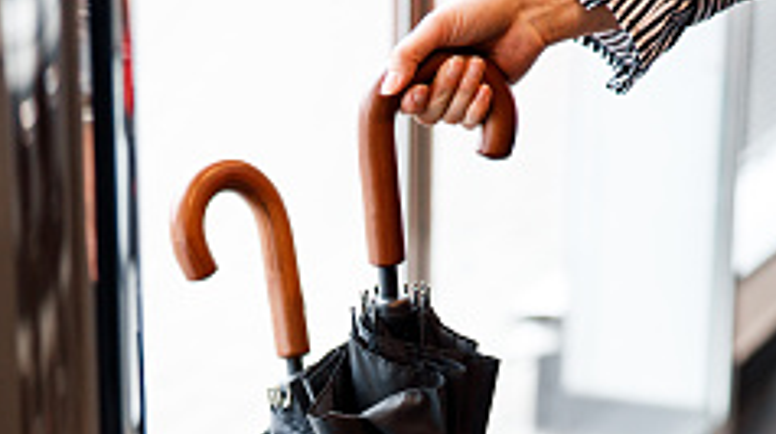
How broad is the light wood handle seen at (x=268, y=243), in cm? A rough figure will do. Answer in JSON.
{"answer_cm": 9}
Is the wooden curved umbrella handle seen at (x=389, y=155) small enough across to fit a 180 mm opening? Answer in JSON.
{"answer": true}
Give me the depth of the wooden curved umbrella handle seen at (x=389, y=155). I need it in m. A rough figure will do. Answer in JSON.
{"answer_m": 2.50}
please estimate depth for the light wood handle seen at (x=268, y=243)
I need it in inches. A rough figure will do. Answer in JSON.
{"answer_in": 98}
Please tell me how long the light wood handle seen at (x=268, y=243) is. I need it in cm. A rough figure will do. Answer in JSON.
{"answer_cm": 16}
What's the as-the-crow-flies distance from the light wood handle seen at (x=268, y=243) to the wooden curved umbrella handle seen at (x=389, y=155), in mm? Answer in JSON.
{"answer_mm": 113}
